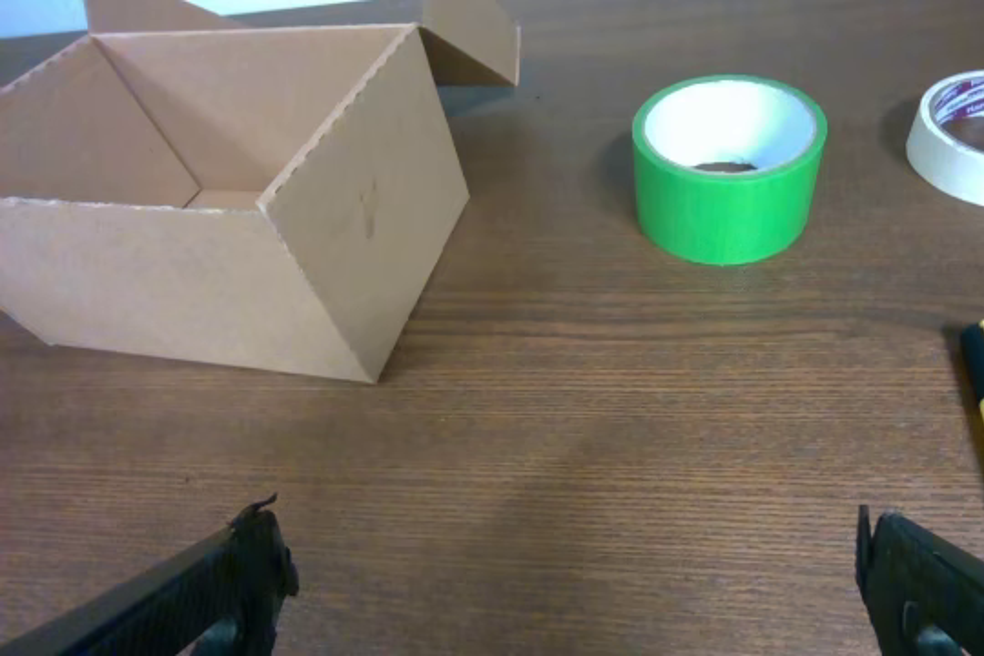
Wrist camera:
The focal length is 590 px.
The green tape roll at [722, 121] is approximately 3.2 inches in width.
